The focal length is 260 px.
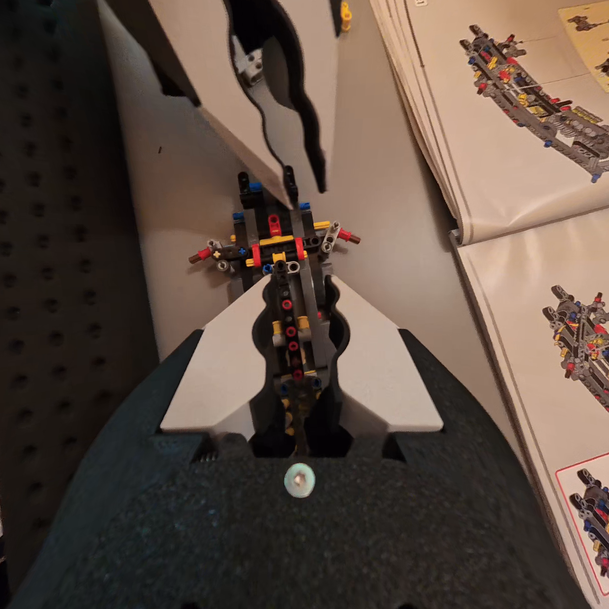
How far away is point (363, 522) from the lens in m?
0.044

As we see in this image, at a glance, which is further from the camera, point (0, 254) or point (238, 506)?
point (0, 254)

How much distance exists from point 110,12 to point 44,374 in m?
0.283

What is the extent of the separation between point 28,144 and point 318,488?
0.266 m

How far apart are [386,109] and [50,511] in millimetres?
353

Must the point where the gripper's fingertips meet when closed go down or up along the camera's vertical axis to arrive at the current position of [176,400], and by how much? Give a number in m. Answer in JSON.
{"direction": "down", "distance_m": 0.041}

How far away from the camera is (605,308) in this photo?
185 millimetres

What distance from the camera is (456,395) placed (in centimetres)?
7.0

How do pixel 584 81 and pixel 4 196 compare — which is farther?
pixel 584 81

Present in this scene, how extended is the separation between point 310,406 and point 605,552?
8.69 inches

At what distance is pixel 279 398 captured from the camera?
0.524 ft

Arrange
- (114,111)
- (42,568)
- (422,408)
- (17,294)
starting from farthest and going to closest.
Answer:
(114,111) > (17,294) > (422,408) > (42,568)

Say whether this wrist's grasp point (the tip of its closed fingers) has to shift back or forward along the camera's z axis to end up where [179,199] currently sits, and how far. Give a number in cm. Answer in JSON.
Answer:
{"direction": "forward", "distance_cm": 4.0}

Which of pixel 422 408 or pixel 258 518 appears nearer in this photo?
pixel 258 518

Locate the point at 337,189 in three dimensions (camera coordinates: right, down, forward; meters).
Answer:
(0.025, -0.088, 0.195)

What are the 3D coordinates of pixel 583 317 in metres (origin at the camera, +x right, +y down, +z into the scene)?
(0.201, 0.009, 0.184)

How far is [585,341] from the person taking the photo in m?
0.183

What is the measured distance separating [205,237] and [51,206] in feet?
0.318

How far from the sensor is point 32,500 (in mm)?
150

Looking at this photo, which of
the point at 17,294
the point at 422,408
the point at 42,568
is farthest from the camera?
the point at 17,294

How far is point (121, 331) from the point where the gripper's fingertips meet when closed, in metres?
0.122

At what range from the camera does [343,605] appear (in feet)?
0.120

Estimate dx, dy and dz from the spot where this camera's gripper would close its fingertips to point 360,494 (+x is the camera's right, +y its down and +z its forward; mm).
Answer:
(11, 51, -105)

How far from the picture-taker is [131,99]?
19.9 centimetres

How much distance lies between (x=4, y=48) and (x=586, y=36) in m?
0.434

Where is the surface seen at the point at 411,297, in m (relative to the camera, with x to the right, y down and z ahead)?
(0.079, -0.005, 0.188)

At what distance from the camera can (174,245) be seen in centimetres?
18.8
